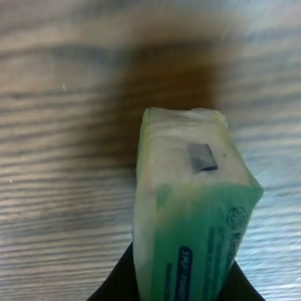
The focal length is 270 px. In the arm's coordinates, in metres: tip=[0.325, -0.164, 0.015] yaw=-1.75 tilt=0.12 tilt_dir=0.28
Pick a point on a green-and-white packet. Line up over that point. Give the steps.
Green-and-white packet: at (189, 201)
Where the gripper would land: (170, 212)
Gap right in the picture ~ 0.006 m
Gap up in the picture ~ 0.035 m
Picture right, in the arm's axes = (cos(yaw), sin(yaw)) = (cos(-1.75), sin(-1.75)) = (-0.178, -0.984)
Picture up, in the arm's axes = (-sin(yaw), cos(yaw)) = (0.984, -0.178)
Move = gap right * picture right + gap up * picture up = 0.006 * (-0.178, -0.984) + 0.035 * (0.984, -0.178) = (0.033, -0.012) m
Target = tip + move = (0.325, -0.164) + (0.033, -0.012) = (0.358, -0.176) m
Length of the move = sqrt(0.033**2 + (-0.012)**2) = 0.035 m
Lined up to begin with (within 0.02 m)? 0.035 >= 0.02, so no
